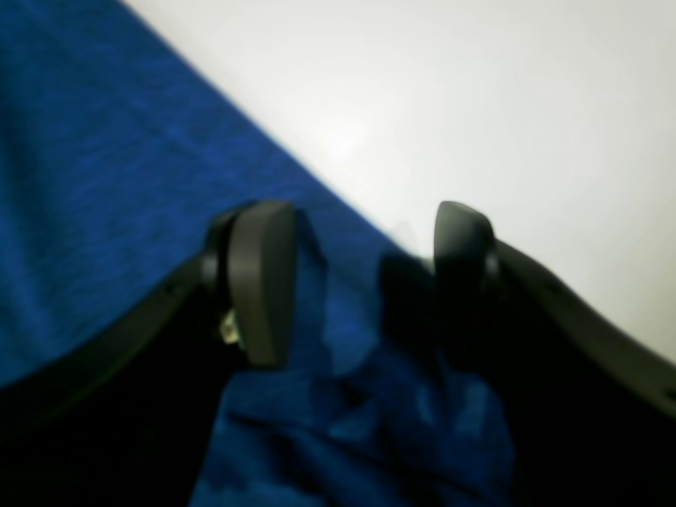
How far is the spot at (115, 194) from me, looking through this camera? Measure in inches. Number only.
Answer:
5.8
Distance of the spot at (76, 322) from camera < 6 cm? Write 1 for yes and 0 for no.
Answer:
0
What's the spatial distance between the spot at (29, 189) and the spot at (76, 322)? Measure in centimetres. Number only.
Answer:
4.8
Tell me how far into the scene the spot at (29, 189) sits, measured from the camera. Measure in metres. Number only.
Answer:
0.150
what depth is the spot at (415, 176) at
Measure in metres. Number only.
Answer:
0.133
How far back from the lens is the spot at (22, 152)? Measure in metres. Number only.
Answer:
0.150
